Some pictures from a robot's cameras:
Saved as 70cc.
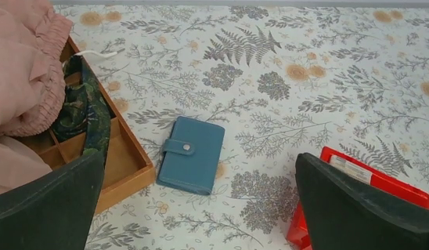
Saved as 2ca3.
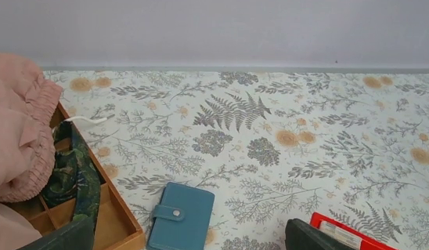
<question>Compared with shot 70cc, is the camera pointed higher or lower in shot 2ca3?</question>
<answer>higher</answer>
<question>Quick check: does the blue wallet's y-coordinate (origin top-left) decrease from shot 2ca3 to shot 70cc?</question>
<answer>yes</answer>
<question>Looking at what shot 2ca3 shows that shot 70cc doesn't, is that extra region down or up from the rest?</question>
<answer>up</answer>
